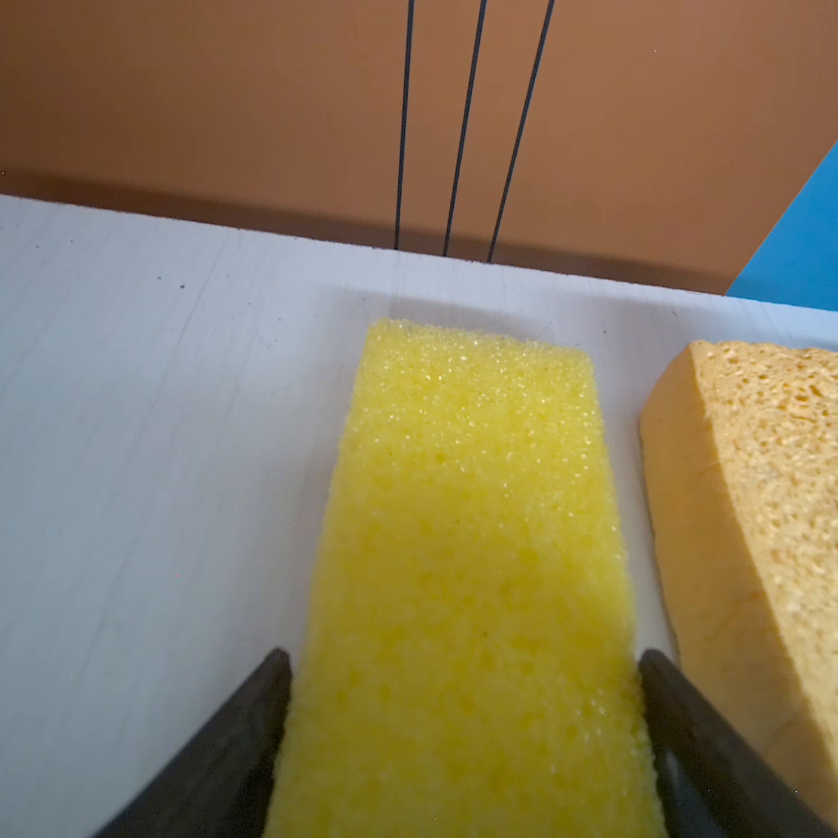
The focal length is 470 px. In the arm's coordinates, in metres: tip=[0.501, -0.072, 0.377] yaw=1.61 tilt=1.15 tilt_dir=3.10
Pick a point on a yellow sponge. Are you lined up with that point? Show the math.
Yellow sponge: pixel (466, 543)
Going straight down, the gripper lands at: (462, 682)
Gap right in the picture ~ -0.001 m
Gap up in the picture ~ 0.022 m
Picture right, in the arm's axes = (cos(yaw), sin(yaw)) = (cos(1.61), sin(1.61)) = (-0.039, 0.999)
Picture up, in the arm's axes = (-sin(yaw), cos(yaw)) = (-0.999, -0.039)
Move = gap right * picture right + gap up * picture up = -0.001 * (-0.039, 0.999) + 0.022 * (-0.999, -0.039) = (-0.022, -0.002) m
Target = tip + move = (0.501, -0.072) + (-0.022, -0.002) = (0.479, -0.074) m
Length of the move = sqrt((-0.022)**2 + (-0.002)**2) = 0.022 m
Lined up (within 0.02 m)? 0.022 >= 0.02, so no
